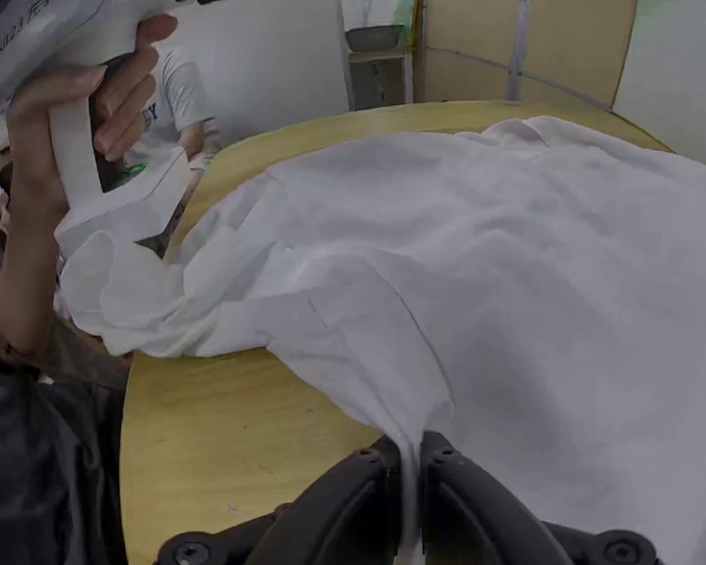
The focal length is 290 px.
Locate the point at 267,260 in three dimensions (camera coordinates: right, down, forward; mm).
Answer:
(-61, -16, 204)

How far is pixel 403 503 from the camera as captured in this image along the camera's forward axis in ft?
0.257

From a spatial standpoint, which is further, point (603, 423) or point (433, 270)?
point (433, 270)

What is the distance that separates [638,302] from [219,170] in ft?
1.529

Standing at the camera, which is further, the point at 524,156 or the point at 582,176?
the point at 524,156

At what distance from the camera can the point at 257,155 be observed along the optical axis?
0.365m

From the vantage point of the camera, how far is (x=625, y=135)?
312 millimetres

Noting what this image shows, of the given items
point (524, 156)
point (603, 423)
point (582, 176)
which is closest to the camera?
point (603, 423)

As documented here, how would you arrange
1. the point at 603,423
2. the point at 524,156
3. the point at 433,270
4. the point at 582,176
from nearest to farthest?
1. the point at 603,423
2. the point at 433,270
3. the point at 582,176
4. the point at 524,156

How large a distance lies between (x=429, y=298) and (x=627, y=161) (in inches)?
12.86

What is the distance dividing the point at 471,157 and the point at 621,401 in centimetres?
23.6

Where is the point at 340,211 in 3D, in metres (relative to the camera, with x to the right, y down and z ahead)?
(-0.010, -0.054, 0.222)

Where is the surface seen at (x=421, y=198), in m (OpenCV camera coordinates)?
(0.051, -0.067, 0.217)

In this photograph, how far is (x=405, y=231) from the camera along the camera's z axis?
0.197m

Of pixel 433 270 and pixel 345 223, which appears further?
pixel 345 223

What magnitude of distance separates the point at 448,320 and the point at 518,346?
0.040m

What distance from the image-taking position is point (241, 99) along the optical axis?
4.003 feet

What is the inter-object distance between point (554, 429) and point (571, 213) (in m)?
0.168

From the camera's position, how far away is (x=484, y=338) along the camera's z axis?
137mm

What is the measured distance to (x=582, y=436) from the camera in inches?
3.66

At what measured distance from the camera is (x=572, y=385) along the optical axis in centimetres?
11.0

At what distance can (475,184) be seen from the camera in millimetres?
217

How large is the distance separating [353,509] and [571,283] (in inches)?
6.59
